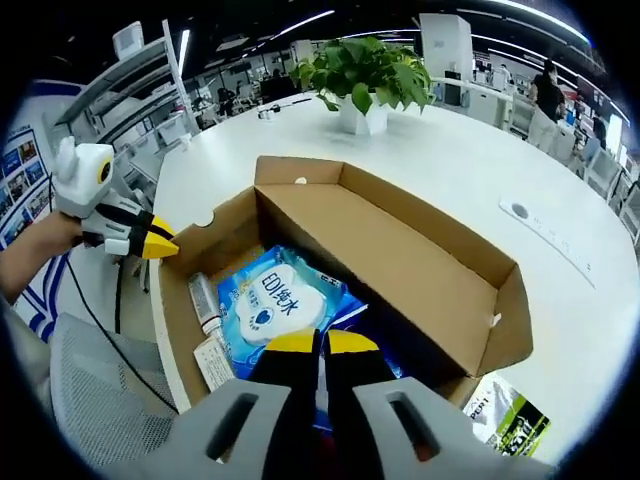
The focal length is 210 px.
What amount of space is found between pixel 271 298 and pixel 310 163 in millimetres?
209

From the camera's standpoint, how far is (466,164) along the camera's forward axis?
0.38 m

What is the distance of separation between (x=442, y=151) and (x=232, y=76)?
6.16m

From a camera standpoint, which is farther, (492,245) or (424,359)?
(492,245)

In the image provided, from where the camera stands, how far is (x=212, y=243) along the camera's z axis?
25.0cm

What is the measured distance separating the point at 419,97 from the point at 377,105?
0.12 meters

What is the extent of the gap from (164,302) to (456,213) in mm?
399

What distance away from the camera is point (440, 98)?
123.35 inches

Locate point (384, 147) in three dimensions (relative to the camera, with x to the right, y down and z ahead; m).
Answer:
(0.155, -0.217, 0.466)

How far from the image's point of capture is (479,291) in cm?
16.1

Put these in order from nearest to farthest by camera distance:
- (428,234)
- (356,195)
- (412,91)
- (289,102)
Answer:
(428,234) → (356,195) → (412,91) → (289,102)

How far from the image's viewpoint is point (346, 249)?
0.552ft

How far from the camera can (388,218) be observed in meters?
0.26

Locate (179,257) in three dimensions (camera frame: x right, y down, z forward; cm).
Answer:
(-18.1, 2.7, 22.5)

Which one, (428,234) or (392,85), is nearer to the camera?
(428,234)

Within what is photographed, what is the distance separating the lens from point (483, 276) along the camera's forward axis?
0.19 metres

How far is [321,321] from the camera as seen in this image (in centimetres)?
13.0

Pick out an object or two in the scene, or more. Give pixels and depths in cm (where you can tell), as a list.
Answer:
- blue EDI wipes pack (275, 300): 15.3 cm
- grey chair (100, 400)
- white tube (203, 300): 21.4 cm
- small carton (213, 362): 13.2 cm
- potted plant (365, 70): 37.3 cm
